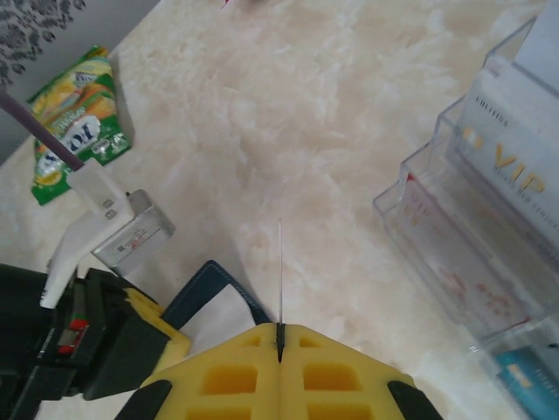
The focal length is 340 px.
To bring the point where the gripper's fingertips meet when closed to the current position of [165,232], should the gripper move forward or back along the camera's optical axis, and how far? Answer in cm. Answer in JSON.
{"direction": "forward", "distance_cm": 10.6}

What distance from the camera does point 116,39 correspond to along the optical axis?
1.645 feet

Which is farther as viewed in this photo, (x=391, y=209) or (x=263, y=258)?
(x=263, y=258)

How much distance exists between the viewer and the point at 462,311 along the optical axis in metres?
0.20

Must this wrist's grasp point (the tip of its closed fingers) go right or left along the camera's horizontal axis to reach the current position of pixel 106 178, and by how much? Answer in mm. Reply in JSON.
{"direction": "left", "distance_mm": 103}

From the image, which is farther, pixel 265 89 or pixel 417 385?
pixel 265 89

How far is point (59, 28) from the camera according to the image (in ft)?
1.49

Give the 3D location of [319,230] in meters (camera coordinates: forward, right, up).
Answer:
(0.258, 0.030, -0.013)

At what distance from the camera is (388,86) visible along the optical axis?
27.4 centimetres

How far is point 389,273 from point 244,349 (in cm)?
17.4

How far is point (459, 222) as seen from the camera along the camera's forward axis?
218 millimetres

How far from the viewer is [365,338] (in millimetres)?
222

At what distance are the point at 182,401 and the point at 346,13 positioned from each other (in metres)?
0.35

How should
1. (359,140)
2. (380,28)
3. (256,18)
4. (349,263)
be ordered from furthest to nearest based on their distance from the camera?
1. (256,18)
2. (380,28)
3. (359,140)
4. (349,263)

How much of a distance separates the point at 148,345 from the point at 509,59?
244mm

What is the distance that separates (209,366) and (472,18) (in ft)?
1.03

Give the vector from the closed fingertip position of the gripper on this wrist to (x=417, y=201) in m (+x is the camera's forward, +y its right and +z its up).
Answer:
(0.098, 0.076, 0.042)

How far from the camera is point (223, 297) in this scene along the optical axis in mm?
272

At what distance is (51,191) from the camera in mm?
393

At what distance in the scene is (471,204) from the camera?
0.697 feet

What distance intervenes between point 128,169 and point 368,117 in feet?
0.82

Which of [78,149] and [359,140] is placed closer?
[359,140]

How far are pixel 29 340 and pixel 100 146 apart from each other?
25.3cm

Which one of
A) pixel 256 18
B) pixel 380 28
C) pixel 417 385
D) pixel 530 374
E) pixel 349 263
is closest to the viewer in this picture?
pixel 530 374

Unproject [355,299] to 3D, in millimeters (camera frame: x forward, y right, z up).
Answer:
(232, 52, -58)

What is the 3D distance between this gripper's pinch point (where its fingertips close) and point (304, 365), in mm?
25

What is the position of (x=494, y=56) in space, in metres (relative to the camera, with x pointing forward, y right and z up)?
(0.147, 0.093, 0.068)
